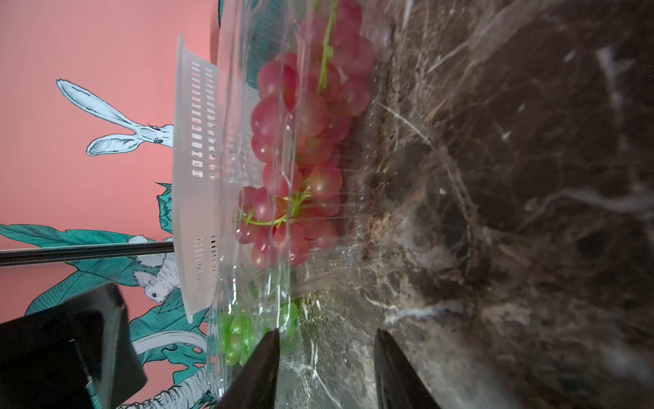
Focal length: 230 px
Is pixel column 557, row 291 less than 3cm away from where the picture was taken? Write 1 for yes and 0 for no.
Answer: 0
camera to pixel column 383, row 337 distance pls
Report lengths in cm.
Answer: I'd estimate 8.6cm.
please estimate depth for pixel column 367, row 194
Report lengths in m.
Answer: Depth: 0.139m.
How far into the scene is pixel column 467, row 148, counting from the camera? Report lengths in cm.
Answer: Around 8.7cm.
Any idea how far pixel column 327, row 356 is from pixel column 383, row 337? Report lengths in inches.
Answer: Roughly 4.7in.
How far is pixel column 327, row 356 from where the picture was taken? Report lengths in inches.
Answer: About 7.3in from the camera.
